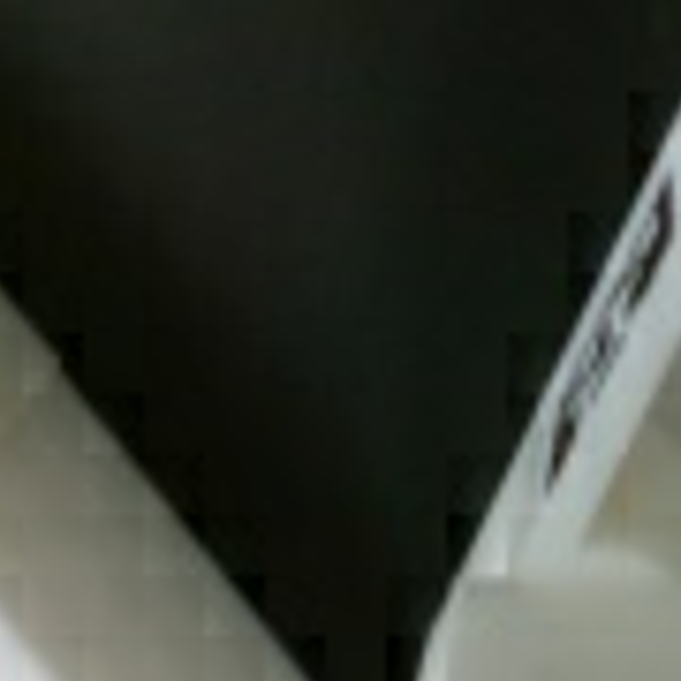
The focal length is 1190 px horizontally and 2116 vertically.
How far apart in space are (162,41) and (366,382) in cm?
3.3

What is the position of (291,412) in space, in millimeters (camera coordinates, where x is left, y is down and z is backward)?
(6, 5, -152)

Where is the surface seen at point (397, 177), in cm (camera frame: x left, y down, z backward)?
(-0.7, -1.1, -14.3)

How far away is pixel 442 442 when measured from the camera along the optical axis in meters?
0.147

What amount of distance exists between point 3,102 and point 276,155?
0.034 metres

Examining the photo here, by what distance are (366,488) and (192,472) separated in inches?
0.89

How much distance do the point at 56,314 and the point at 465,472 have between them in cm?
5.3

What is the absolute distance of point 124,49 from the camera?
0.150m

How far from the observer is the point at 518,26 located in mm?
137

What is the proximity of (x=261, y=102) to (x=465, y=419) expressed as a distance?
0.032 m

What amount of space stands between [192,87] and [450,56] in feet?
0.102

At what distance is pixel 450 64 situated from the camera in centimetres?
13.9

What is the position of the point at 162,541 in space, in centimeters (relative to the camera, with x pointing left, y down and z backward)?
(2.2, 1.4, -15.5)

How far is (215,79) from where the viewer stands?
0.147 m

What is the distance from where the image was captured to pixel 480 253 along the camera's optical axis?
0.142m

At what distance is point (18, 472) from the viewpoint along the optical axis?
146 mm

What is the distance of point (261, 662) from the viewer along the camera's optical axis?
0.505 ft

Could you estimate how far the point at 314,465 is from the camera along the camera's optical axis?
15.2cm
